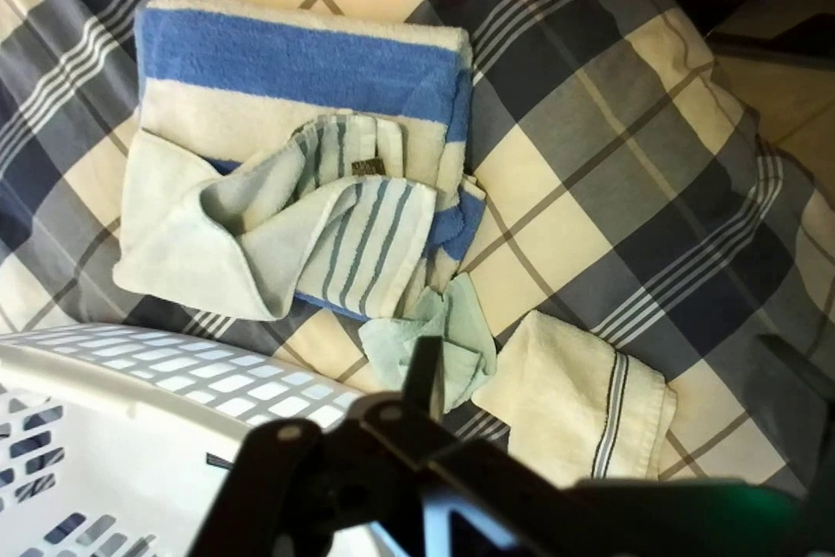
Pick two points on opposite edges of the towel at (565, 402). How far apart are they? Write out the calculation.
True size ≈ 20.0 cm
Edges: (498, 360), (658, 461)
Size in pixels = √((658 − 498)² + (461 − 360)²) = 189 px
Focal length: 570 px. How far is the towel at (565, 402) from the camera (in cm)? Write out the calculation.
Depth = focal length × true size / size in pixels = 570 × 20.0 / 189 = 60.3 cm
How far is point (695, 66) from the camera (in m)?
0.654
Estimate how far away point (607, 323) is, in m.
0.598
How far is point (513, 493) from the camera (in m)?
0.086
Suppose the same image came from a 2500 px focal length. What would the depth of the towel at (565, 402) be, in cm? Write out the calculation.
Depth = focal length × true size / size in pixels = 2500 × 20.0 / 189 = 264.6 cm
